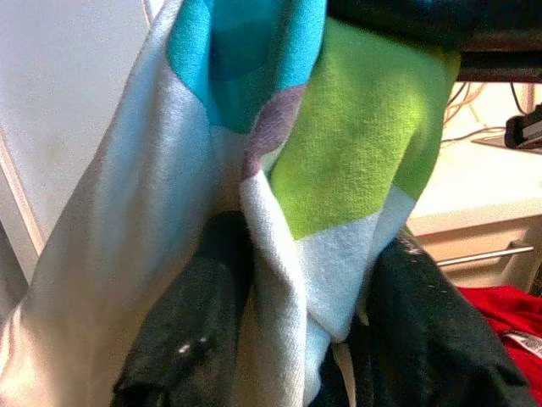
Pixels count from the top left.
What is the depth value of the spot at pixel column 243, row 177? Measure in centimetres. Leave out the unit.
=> 6.9
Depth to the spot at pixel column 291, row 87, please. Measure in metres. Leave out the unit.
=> 0.064
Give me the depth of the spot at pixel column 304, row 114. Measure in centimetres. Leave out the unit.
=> 6.7
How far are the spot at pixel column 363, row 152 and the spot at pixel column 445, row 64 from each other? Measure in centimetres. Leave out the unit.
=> 2.3
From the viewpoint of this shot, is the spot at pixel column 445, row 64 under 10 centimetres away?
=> yep
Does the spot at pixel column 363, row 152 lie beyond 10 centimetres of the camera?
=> nope
